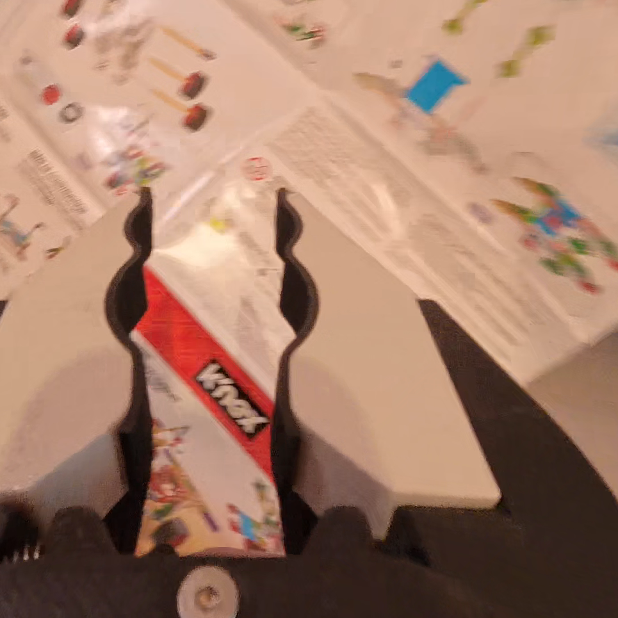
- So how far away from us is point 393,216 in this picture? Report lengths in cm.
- 29.9 centimeters
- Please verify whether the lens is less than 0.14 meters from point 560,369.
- no
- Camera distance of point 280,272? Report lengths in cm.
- 31.8 centimeters
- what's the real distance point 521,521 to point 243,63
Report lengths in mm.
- 312 millimeters
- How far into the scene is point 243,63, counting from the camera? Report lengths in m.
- 0.313 meters
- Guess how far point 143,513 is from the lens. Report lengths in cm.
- 28.0 centimeters
